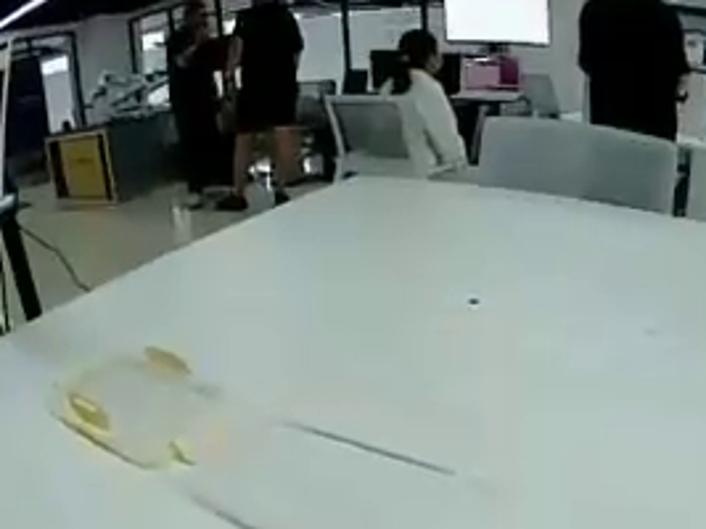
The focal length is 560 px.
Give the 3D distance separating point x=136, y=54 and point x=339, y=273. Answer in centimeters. roughly 571.2 centimeters
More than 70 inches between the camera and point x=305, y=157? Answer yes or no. yes
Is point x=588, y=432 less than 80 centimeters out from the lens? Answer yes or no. yes
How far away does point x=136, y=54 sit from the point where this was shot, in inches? About 213.5 inches.
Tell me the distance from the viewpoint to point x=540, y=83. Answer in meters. 4.104 meters, roughly.
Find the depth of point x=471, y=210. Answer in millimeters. 1030 millimeters from the camera.
